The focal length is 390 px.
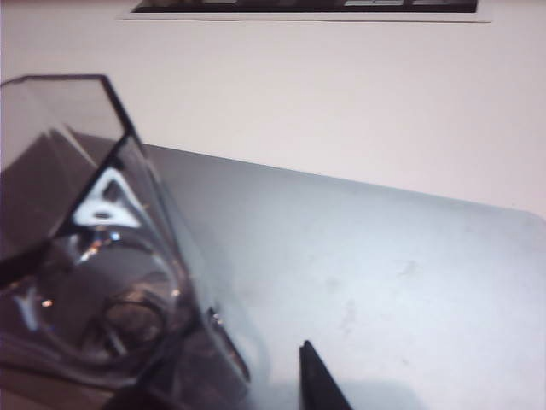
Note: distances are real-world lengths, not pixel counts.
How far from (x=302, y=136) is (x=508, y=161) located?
12.6cm

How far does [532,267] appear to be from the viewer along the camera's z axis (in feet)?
0.529

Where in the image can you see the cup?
[86, 257]

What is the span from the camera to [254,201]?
20.8cm

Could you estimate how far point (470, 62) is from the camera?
28.8 cm

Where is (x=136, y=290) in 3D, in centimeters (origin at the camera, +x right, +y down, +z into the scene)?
(-6.6, 4.1, 18.3)

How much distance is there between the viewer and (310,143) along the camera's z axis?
0.262 m

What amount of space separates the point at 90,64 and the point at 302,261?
33.6cm

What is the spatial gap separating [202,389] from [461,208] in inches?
5.49

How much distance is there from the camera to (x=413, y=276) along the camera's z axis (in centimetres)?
16.7

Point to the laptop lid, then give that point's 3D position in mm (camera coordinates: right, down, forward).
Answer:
[384,257], at (48, 24, 175)

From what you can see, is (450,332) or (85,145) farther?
(85,145)

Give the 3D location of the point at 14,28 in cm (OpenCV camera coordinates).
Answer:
(-33.9, -22.5, 49.6)

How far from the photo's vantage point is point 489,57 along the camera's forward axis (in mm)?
289

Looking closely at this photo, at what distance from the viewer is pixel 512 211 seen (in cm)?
18.0

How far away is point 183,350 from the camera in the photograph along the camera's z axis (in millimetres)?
162

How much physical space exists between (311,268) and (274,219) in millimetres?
35

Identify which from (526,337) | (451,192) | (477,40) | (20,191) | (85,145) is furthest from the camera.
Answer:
(477,40)

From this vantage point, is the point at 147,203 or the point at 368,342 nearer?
the point at 368,342
